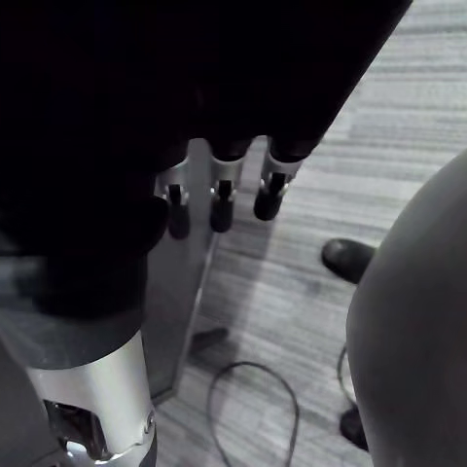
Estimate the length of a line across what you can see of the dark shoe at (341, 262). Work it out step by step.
True span ≈ 7.0 cm
Endpoints: (336, 274), (353, 240)
Span in the image = √((353 - 336)² + (274 - 240)²) = 38 px
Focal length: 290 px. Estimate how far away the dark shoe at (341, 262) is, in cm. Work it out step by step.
Distance from the camera = focal length · true span / span in the image = 290 · 7.0 / 38 = 53.4 cm
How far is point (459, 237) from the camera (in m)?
0.120
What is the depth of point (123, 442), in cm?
17.7
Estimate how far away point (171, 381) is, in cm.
44.5
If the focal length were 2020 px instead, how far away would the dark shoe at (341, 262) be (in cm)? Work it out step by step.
Distance from the camera = focal length · true span / span in the image = 2020 · 7.0 / 38 = 372.1 cm
